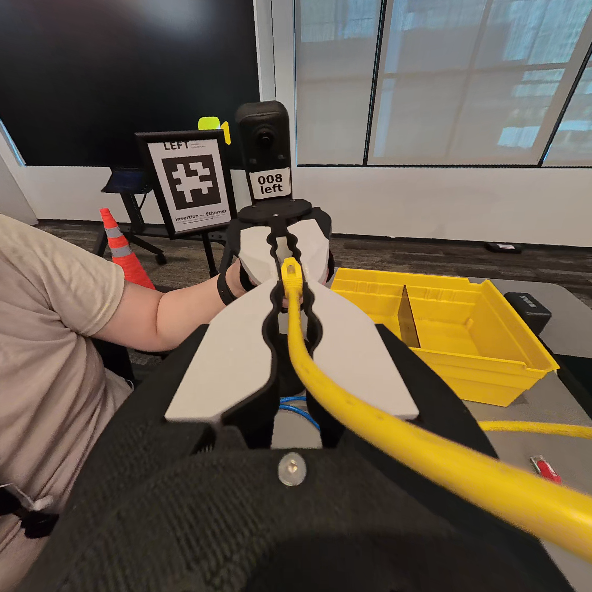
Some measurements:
- Is the black box at (528, 307) or is the orange cone at (125, 256) the farther one from the camera?
- The orange cone is more distant.
- how far away is the surface at (479, 180) from the camera in this shot
Roughly is fine.
- It's roughly 2.4 m from the lens.
- please estimate depth for the yellow divided bin at (448, 336)
Roughly is fine.
- Close to 0.5 m.
- Out of the surface at (444, 193) and the plug at (289, 270), which one is the farther away?
- Looks like the surface at (444, 193).
- For the log: distance between the surface at (344, 88) and the black box at (528, 307)? Roughly is fine.
- Roughly 2.6 m.
- What is the distance between the camera and the surface at (62, 376)? Roughly is fine.
- Roughly 0.3 m.
- Estimate the distance that separates the yellow divided bin at (448, 336) and the plug at (289, 270). Roughly is fine.
- approx 0.5 m
